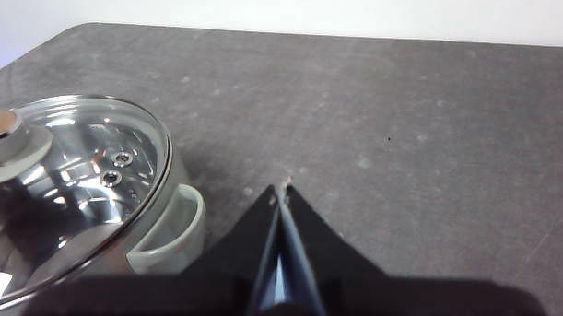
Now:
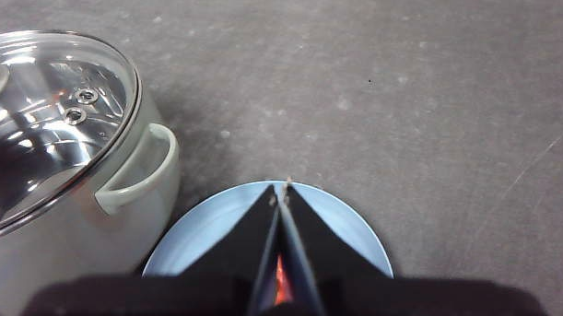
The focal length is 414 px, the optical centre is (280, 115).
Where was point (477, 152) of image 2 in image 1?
[500, 213]
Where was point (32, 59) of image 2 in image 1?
[73, 121]
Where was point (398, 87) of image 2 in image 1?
[418, 146]
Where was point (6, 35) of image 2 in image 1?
[51, 99]
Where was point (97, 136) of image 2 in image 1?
[127, 194]
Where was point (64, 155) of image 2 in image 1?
[95, 212]
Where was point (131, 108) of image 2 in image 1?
[162, 169]
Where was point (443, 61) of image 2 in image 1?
[462, 120]
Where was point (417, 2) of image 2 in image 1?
[434, 62]
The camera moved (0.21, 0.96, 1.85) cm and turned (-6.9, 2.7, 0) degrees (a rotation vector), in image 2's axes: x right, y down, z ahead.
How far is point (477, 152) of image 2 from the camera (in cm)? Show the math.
Match in image 1: (500, 213)
Lens distortion: small
Corrected for the turn = (500, 213) rotated by (6.9, -2.7, 0) degrees = (471, 160)
Parallax in y = 160 − 152 = 8 px, too small to triangulate
Estimated depth ≈ 42.8 cm
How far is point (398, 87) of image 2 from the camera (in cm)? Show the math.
Match in image 1: (418, 146)
Lens distortion: small
Corrected for the turn = (418, 146) rotated by (6.9, -2.7, 0) degrees = (396, 96)
Parallax in y = 96 − 87 = 9 px, too small to triangulate
Estimated depth ≈ 51.2 cm
